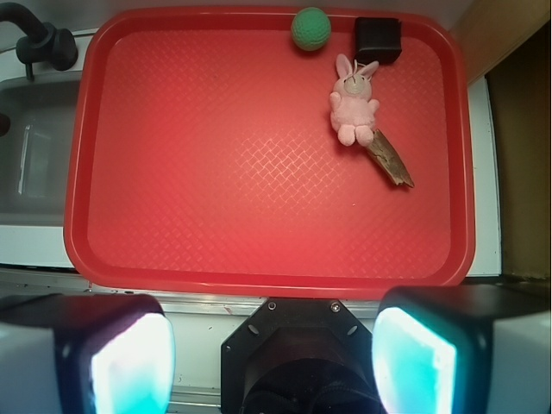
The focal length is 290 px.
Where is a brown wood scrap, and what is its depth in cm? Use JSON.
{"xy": [391, 159], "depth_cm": 27.1}
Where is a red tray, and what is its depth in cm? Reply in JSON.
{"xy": [199, 190], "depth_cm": 29.3}
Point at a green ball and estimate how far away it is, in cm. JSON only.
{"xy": [310, 28], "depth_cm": 27.6}
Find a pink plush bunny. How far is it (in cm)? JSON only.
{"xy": [354, 101], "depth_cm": 26.3}
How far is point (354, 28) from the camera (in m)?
0.294
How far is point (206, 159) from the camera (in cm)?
29.6
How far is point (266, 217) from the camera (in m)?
0.288
